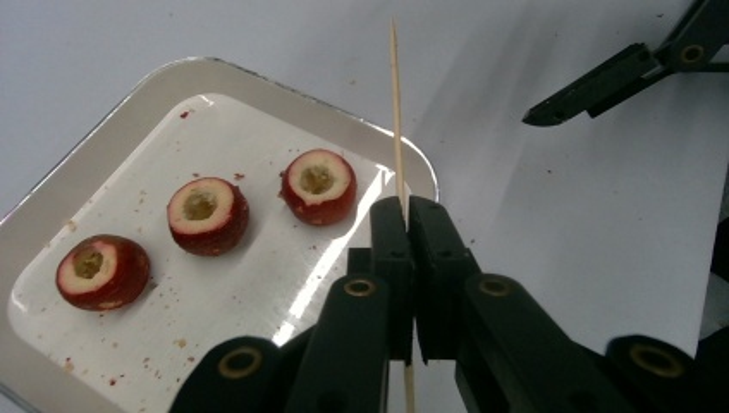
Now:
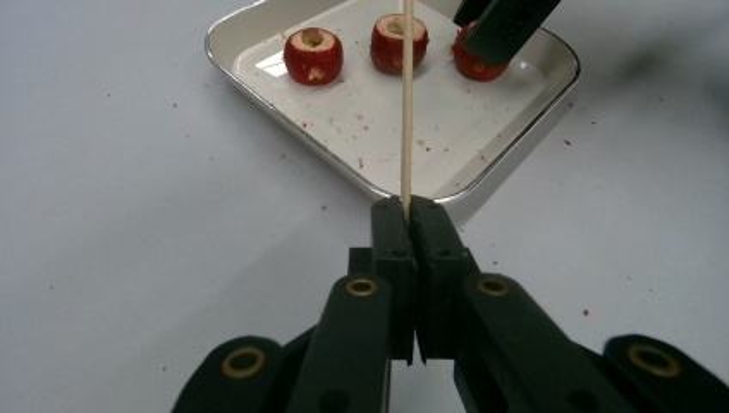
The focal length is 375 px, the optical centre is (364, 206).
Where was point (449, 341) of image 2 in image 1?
on the gripper
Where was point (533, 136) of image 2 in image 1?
hidden
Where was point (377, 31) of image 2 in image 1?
[172, 228]
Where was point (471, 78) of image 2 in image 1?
[315, 224]
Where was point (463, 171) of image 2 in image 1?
hidden
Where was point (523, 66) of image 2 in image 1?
[381, 177]
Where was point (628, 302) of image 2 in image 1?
out of view
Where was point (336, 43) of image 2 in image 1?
[121, 259]
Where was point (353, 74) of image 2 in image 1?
[167, 269]
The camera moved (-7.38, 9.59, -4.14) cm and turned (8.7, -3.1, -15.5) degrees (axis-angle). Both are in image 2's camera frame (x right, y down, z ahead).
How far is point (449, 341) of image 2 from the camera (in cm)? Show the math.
Match in image 1: it moves with the camera, so can't triangulate
Estimated depth ≈ 7.5 cm
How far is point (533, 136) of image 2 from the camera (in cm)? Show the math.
Match in image 1: hidden, so can't triangulate
Estimated depth ≈ 18.5 cm
